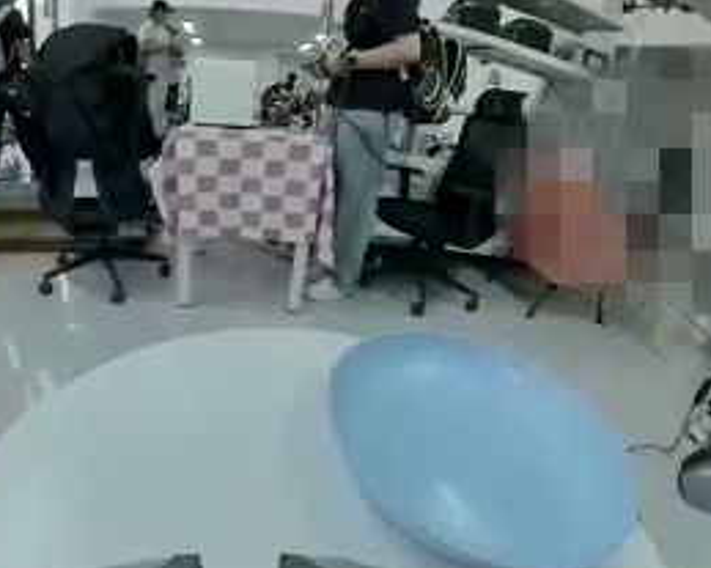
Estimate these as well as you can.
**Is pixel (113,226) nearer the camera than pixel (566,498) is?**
No

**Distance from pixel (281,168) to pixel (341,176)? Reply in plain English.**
Best guess: 0.29m.

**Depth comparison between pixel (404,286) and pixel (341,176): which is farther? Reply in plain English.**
Pixel (404,286).

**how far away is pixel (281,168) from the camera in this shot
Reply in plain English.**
It's 1.53m away.

